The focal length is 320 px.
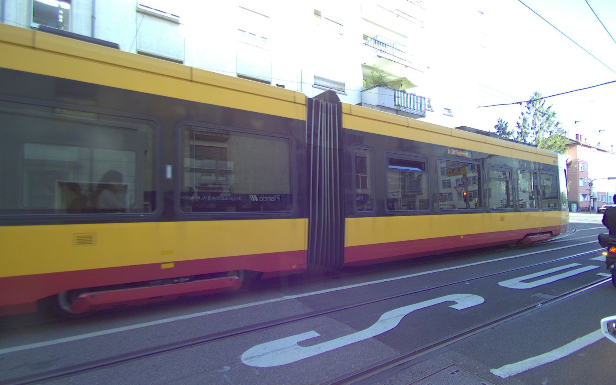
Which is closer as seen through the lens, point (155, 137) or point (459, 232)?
point (155, 137)

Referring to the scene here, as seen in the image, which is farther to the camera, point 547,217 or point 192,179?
point 547,217

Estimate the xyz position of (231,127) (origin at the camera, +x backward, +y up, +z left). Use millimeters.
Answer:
(-4678, 958, 1162)

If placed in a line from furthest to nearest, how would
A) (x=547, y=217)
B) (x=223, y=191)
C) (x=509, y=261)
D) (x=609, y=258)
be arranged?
(x=547, y=217)
(x=509, y=261)
(x=609, y=258)
(x=223, y=191)

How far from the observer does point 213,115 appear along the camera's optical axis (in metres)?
4.54

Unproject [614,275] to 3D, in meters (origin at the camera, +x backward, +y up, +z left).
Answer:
(-5.54, -1.36, -5.33)

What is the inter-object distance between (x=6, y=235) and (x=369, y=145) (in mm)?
5443

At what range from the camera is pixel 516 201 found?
9769mm

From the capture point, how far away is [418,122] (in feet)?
23.7

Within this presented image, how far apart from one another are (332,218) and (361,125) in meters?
1.85

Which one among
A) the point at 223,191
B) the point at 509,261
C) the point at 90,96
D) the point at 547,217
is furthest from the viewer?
the point at 547,217

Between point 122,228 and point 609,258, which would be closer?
point 122,228

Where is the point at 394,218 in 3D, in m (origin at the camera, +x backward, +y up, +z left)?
(-6.56, -0.46, -1.74)

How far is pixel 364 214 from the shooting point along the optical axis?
6084 mm

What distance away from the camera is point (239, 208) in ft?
15.4

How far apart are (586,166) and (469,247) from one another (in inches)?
2795

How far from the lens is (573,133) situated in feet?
218

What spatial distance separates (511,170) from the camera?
974 centimetres

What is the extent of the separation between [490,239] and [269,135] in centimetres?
740

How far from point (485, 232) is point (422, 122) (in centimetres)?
378

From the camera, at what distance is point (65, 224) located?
11.6ft

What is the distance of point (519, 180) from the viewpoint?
32.5 ft

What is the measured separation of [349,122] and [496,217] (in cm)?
583
